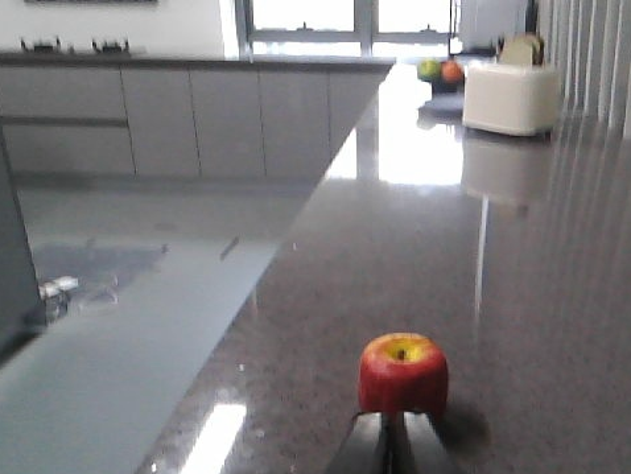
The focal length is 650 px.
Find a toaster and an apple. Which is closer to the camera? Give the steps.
Toaster: at (512, 97), depth ≈ 153.6 cm
Apple: at (404, 375), depth ≈ 45.2 cm
Depths: 45.2 < 153.6
Answer: apple
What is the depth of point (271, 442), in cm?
46.1
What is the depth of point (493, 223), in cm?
94.2
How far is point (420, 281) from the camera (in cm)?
73.9
